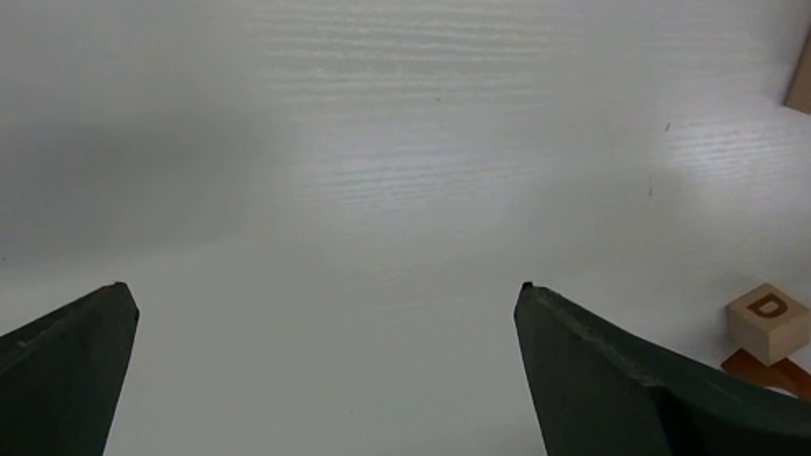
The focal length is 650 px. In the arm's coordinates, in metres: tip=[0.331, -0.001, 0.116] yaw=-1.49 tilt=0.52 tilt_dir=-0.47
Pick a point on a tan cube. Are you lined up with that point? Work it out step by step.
Tan cube: pixel (769, 323)
Going straight down, the gripper lands at: (247, 150)
Offset right in the image ≈ 0.283 m
Offset up in the image ≈ -0.129 m
Image right, in the arm's axes = (cos(yaw), sin(yaw)) = (cos(-1.49), sin(-1.49)) = (0.081, -0.997)
Image up, in the arm's axes = (-sin(yaw), cos(yaw)) = (0.997, 0.081)
Move = offset right × image right + offset up × image up = 0.283 × (0.081, -0.997) + (-0.129) × (0.997, 0.081) = (-0.106, -0.293) m
Target = tip + move = (0.331, -0.001) + (-0.106, -0.293) = (0.225, -0.294) m
Length of the move = √((-0.106)² + (-0.293)²) = 0.312 m
Lined up (within 0.02 m)? 0.312 ≥ 0.02, so no
